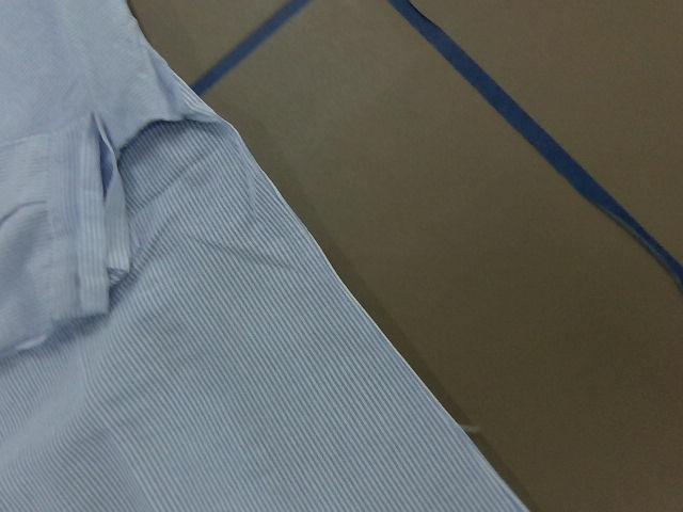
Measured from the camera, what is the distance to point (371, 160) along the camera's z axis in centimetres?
26.7

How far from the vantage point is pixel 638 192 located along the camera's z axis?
23.8cm

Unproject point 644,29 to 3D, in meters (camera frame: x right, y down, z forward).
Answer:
(0.153, -0.114, 0.249)

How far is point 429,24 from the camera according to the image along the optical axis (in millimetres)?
272

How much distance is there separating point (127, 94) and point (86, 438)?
0.638 ft

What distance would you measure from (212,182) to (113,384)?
0.124 metres

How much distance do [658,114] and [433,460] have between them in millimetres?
201

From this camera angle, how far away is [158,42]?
30.6 cm

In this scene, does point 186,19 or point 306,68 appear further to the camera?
point 186,19

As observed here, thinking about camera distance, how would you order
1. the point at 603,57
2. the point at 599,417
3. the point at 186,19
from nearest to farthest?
the point at 599,417, the point at 603,57, the point at 186,19

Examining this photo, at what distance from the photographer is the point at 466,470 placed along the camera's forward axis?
0.232 metres

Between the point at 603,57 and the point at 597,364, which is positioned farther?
the point at 603,57

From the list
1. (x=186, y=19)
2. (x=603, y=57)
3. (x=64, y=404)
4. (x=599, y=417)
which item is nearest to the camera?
(x=599, y=417)

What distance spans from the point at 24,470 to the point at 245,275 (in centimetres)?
16.7

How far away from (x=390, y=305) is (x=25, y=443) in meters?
0.220

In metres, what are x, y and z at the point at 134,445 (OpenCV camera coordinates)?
(-0.111, 0.102, 0.264)

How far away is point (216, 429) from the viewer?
0.257 m

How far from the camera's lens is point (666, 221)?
234mm

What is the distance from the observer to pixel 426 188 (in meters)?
0.259

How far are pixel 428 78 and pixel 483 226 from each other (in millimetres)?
87

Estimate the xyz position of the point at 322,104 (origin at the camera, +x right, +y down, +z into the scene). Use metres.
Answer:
(-0.011, -0.085, 0.277)

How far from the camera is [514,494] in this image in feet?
0.749
